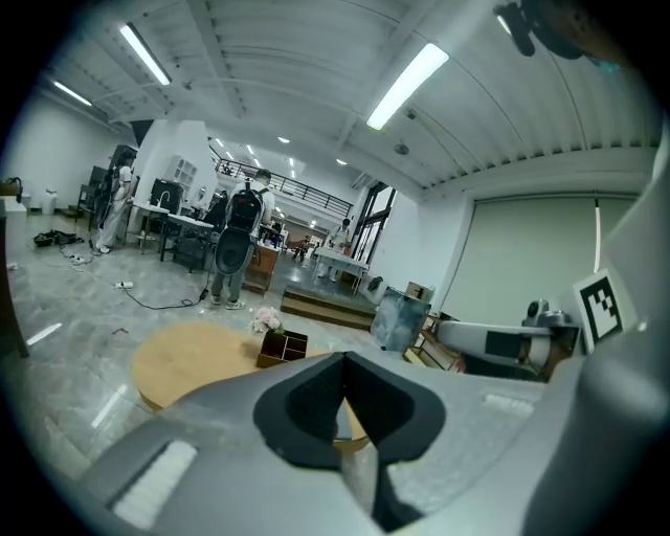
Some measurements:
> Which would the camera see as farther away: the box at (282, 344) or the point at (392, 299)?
point at (392, 299)
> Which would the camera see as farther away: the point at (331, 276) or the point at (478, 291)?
point at (331, 276)
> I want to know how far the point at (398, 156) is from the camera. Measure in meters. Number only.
2.02
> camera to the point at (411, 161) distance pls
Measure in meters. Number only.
2.01
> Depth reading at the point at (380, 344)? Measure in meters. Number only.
1.98
